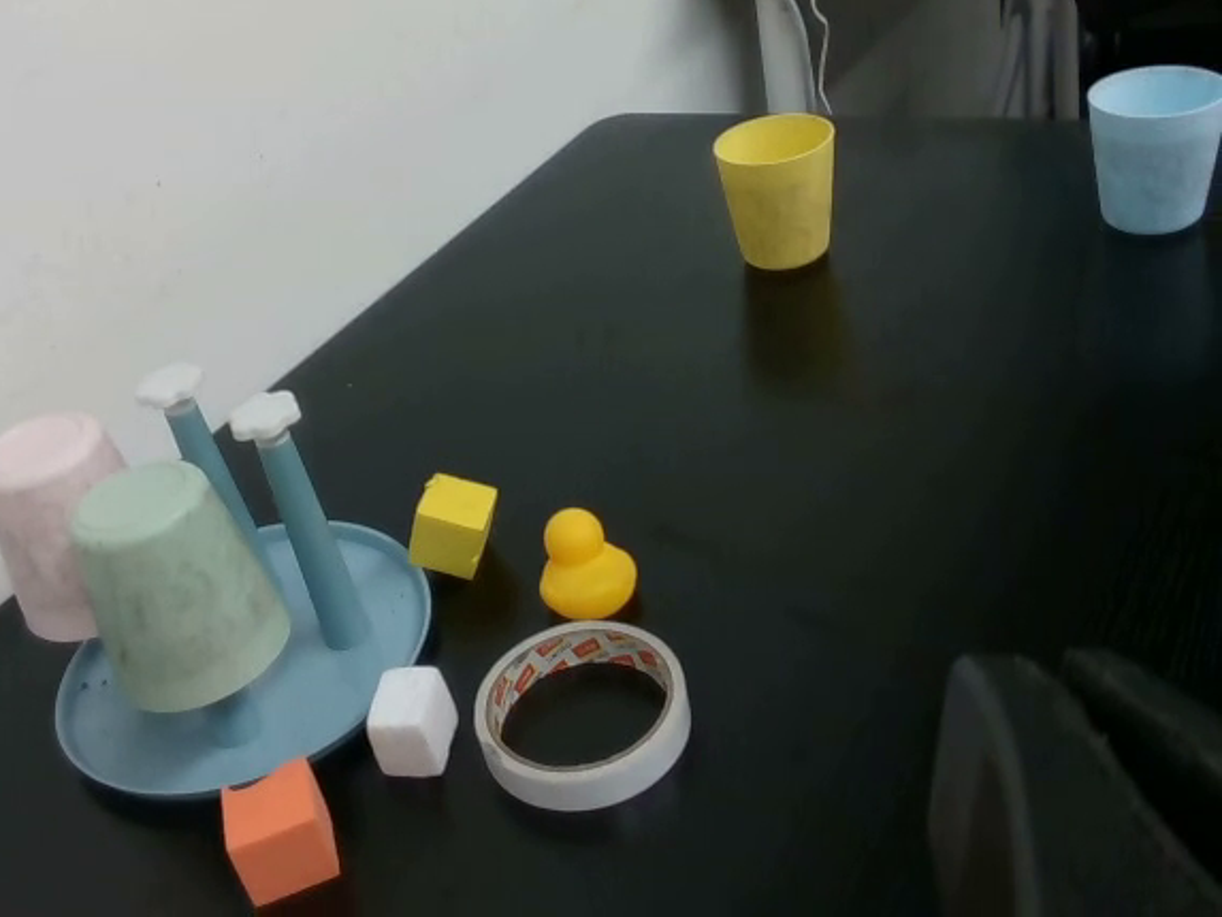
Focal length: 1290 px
The yellow cup is roughly 7cm across.
Edge to edge, the tape roll spans 9cm.
Physically, the yellow cup is about 11cm in length.
